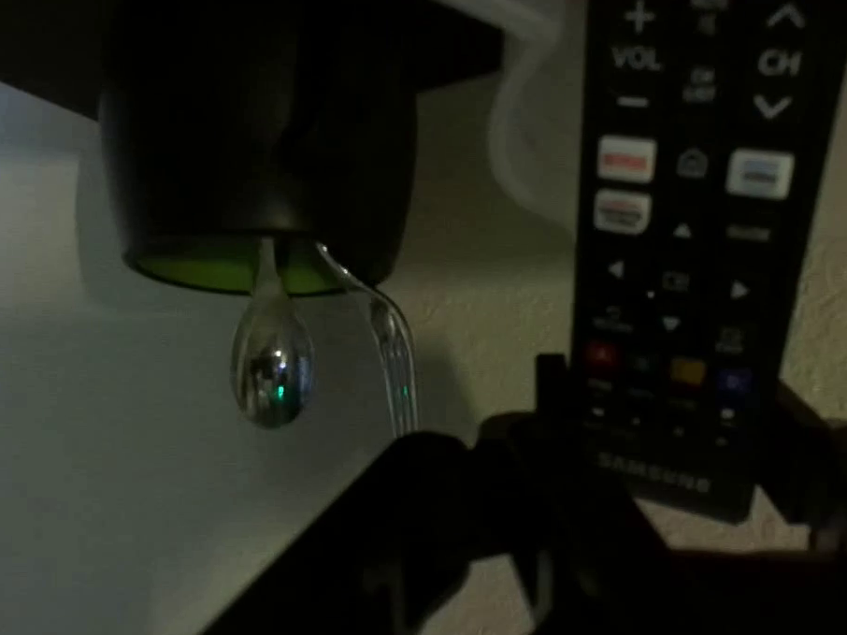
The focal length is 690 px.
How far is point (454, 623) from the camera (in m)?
0.29
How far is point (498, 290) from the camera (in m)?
0.30
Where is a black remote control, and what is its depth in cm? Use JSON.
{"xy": [713, 74], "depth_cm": 11.5}
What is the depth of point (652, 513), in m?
0.26
